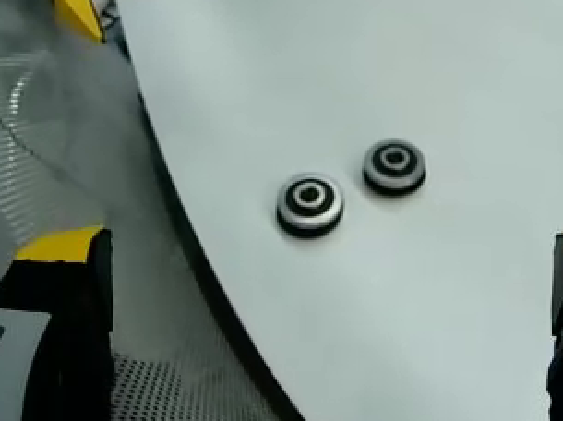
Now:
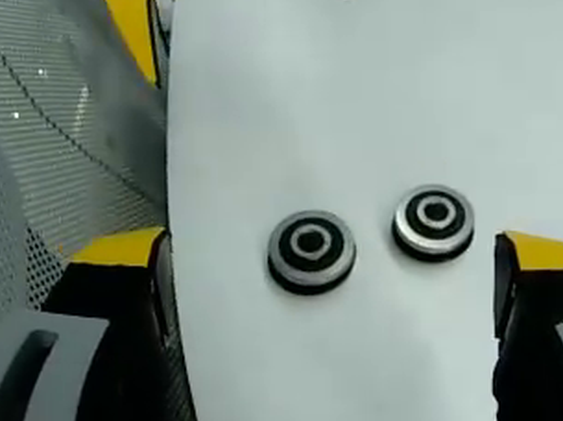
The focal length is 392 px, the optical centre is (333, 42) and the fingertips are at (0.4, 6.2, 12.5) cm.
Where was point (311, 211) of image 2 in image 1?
[303, 173]
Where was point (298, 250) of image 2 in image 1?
[301, 202]
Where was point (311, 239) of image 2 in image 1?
[309, 193]
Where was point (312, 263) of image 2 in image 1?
[314, 210]
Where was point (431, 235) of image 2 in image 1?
[394, 175]
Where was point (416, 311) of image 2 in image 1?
[398, 235]
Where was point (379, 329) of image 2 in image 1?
[375, 254]
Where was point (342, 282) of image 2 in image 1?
[338, 221]
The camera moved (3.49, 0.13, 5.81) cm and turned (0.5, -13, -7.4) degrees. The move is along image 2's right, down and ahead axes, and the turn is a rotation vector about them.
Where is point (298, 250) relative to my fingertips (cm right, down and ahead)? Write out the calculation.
Match in image 1: (301, 202)
Lens distortion: significant, but it mostly cancels in the depth
Corrected for the turn = (301, 202) rotated by (-0.5, 13, 7.4) degrees = (369, 207)
Parallax in x = 369 - 298 = 71 px
Pixels from centre = 369 - 333 = 36 px
Depth = (focal length * move right - pixels from centre * move ahead) / parallax = (392 * 3.49 - 36 * 5.81) / 71 = (1368.08 - 209.16) / 71 = 1158.92 / 71 = 16.3 cm
Right of the camera ≈ -1.6 cm
Down from the camera ≈ 9.6 cm
Offset = (right, down, depth) - fingertips = (-1.6, 9.6, 16.3) - (0.4, 6.2, 12.5) = (-2.0, 3.4, 3.8) cm
Between the fingers? no
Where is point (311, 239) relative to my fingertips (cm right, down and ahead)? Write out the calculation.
Match in image 1: (309, 193)
Lens distortion: significant, but it mostly cancels in the depth
Corrected for the turn = (309, 193) rotated by (-0.5, 13, 7.4) degrees = (379, 199)
Parallax in x = 379 - 311 = 68 px
Pixels from centre = 379 - 333 = 46 px
Depth = (focal length * move right - pixels from centre * move ahead) / parallax = (392 * 3.49 - 46 * 5.81) / 68 = (1368.08 - 267.26) / 68 = 1100.82 / 68 = 16.2 cm
Right of the camera ≈ -1.0 cm
Down from the camera ≈ 9.0 cm
Offset = (right, down, depth) - fingertips = (-1.0, 9.0, 16.2) - (0.4, 6.2, 12.5) = (-1.4, 2.8, 3.7) cm
Between the fingers? no
